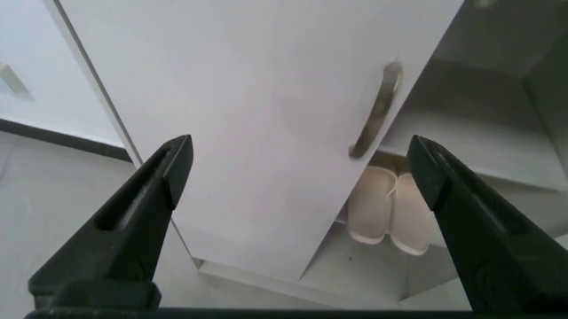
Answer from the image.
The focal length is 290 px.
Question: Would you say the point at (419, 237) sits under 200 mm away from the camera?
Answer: No.

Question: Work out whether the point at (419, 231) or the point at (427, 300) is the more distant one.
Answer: point at (427, 300)

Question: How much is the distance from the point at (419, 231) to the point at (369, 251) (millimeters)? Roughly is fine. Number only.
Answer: 218

